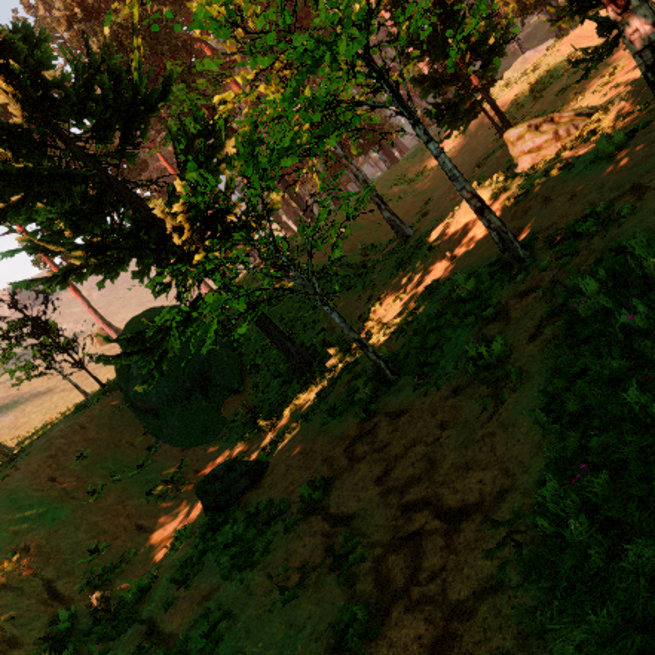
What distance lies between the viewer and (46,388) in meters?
45.8

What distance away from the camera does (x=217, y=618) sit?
20.8 feet

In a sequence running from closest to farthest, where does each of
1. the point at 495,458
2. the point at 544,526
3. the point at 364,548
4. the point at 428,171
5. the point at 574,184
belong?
the point at 544,526
the point at 495,458
the point at 364,548
the point at 574,184
the point at 428,171

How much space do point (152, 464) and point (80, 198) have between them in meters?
8.42

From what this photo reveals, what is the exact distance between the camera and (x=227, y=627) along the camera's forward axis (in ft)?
20.2

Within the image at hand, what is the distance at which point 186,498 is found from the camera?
1426 centimetres

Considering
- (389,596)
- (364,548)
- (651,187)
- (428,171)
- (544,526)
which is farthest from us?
(428,171)

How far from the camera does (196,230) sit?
1076 cm

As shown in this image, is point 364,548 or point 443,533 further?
point 364,548

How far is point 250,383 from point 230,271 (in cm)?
843

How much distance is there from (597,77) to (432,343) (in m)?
15.7

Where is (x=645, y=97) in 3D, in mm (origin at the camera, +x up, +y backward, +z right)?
(6105, -11997, 8463)

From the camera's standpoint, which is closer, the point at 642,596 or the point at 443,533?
the point at 642,596

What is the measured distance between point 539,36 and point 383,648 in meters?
66.0

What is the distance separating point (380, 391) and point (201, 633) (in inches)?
188

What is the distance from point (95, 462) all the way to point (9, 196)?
26.6 feet

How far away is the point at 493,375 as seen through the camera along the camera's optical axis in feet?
21.3

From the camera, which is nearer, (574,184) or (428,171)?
(574,184)

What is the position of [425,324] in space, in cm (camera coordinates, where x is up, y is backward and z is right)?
(5, -990, 211)

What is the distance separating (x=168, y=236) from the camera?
14.3 meters

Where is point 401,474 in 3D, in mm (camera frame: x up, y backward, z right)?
(-2048, -6465, 1051)

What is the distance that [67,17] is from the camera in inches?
1268

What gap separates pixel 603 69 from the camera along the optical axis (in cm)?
1836
